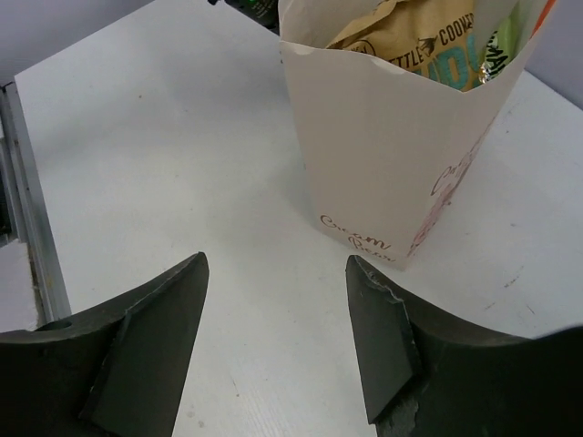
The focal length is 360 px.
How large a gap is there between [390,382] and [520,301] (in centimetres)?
36.0

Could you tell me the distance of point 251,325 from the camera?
413 millimetres

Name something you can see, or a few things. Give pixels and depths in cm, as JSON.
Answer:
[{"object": "paper bag", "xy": [383, 155], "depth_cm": 24.8}, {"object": "metal rail", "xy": [20, 192], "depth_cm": 58.1}]

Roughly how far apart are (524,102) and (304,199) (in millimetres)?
322

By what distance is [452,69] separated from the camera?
0.283 m

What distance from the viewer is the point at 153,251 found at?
1.576ft

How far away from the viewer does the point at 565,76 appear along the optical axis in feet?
1.507

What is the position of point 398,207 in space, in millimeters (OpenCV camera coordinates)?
(86, -14, 289)

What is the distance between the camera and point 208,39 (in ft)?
2.148

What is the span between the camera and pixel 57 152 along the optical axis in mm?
600

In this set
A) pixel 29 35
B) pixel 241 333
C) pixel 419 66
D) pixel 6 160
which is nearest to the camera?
pixel 419 66

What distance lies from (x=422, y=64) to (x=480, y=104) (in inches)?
3.52

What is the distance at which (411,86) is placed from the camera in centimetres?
18.7

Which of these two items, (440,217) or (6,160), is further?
(6,160)

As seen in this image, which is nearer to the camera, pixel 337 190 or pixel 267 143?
pixel 337 190

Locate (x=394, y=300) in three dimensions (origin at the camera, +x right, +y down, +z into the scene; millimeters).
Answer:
(27, 20, 95)

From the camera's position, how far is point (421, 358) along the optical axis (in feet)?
0.222

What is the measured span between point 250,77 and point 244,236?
0.943 feet
